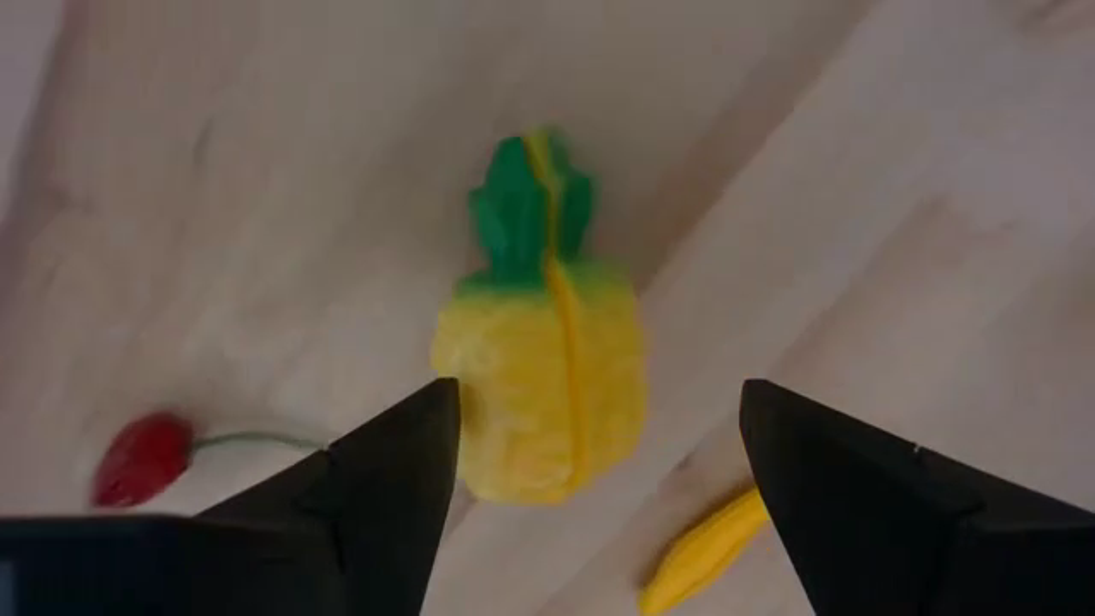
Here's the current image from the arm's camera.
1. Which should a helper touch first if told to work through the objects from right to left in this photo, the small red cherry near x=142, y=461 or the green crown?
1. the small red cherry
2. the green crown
2.
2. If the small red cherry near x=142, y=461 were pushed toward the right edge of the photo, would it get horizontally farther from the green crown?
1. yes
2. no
2.
